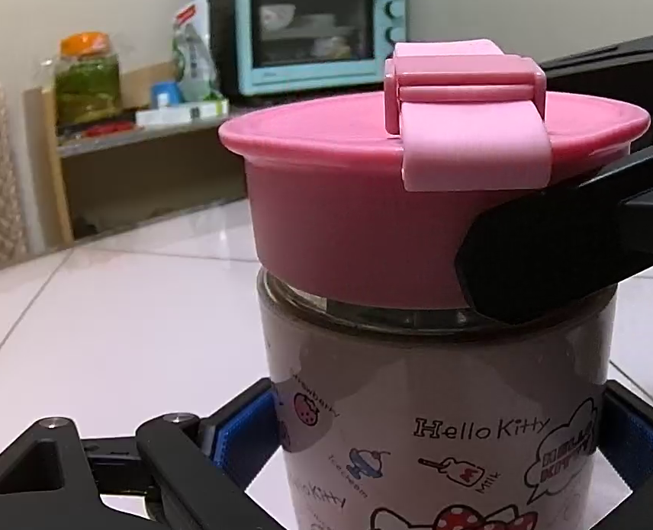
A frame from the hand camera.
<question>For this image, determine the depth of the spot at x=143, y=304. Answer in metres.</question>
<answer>0.386 m</answer>
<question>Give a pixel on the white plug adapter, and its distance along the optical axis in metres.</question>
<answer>can't see any white plug adapter</answer>
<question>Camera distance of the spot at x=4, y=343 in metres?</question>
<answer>0.341 m</answer>
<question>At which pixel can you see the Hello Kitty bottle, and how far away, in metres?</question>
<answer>x=436, y=418, 0.093 m</answer>
